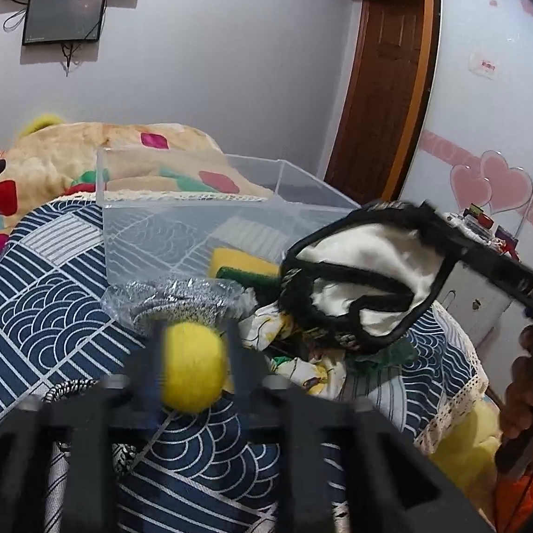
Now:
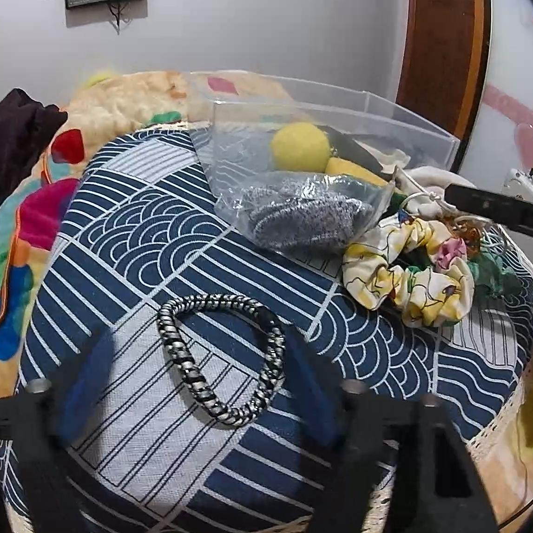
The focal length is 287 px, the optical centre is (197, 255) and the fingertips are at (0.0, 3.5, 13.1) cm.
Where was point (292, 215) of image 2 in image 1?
[161, 313]
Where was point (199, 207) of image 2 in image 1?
[94, 293]
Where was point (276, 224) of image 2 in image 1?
[150, 318]
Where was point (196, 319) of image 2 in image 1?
[80, 397]
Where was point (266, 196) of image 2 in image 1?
[145, 292]
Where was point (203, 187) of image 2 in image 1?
[101, 271]
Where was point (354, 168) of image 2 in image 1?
[239, 258]
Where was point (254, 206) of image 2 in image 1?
[134, 301]
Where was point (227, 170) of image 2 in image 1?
[118, 263]
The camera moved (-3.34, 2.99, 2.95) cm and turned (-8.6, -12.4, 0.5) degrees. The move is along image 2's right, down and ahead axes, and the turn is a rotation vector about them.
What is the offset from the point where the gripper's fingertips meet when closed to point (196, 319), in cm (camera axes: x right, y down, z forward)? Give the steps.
In image 1: (80, 397)
Lens distortion: too large to triangulate
Depth by eye ≈ 13.2 cm
Right of the camera = (x - centre x) · depth / focal length = (196 - 197) · 13.2 / 287 = 0.0 cm
Down from the camera = (y - centre y) · depth / focal length = (319 - 255) · 13.2 / 287 = 2.9 cm
From the fingertips = (right, down, depth) - fingertips = (0.0, 2.9, 13.2) - (0.0, 3.5, 13.1) = (0.0, -0.6, 0.1) cm
Between the fingers? yes
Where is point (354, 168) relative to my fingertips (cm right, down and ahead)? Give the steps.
In image 1: (239, 258)
Lens distortion: too large to triangulate
Depth by eye ≈ 17.0 cm
Right of the camera ≈ 10.9 cm
Down from the camera ≈ -6.0 cm
From the fingertips = (right, down, depth) - fingertips = (10.9, -6.0, 17.0) - (0.0, 3.5, 13.1) = (10.9, -9.5, 3.9) cm
Between the fingers? no
